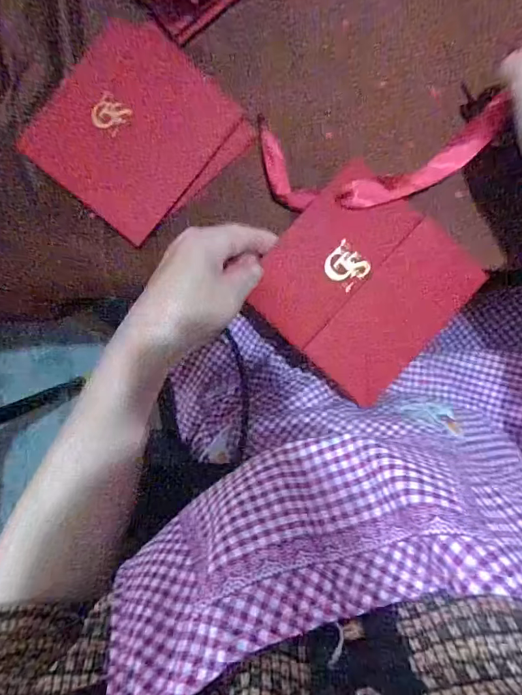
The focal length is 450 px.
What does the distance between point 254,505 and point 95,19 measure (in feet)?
1.388

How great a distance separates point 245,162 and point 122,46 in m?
0.146

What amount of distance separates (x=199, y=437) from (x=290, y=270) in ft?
0.568

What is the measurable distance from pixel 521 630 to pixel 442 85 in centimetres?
37.0

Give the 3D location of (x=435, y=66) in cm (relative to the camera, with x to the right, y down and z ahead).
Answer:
(14.0, -22.5, 35.7)

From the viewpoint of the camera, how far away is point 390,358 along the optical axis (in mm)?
352

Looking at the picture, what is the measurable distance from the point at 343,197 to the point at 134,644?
1.004ft

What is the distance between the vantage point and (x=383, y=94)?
36.4 cm

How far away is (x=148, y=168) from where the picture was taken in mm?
368

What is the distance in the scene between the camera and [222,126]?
1.206 feet

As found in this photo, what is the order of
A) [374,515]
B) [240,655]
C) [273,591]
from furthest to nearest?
[374,515] → [273,591] → [240,655]

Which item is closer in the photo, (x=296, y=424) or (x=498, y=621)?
(x=498, y=621)

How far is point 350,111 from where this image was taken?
1.200 feet

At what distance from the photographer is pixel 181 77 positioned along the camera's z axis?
37.1 cm

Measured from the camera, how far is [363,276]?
346mm

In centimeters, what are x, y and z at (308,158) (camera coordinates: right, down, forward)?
(3.9, -15.5, 36.5)

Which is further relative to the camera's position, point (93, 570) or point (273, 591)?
point (93, 570)

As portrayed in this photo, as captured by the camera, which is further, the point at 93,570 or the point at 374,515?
the point at 93,570

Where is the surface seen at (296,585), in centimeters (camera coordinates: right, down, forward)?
(1.5, 10.2, 19.1)

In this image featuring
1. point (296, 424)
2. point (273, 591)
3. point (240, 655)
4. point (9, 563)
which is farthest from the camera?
point (296, 424)

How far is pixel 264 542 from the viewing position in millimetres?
202

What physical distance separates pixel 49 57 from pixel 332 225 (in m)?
0.293

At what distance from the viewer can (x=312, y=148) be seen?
365mm
